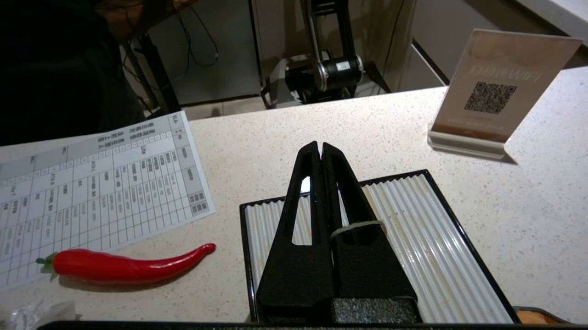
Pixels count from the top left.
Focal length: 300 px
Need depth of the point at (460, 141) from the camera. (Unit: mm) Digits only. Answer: 415
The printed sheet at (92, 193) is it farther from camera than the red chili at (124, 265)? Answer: yes
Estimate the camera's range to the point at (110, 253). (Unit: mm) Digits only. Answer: 331
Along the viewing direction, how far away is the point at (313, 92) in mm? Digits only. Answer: 1448
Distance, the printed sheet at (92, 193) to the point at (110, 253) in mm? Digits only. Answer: 97
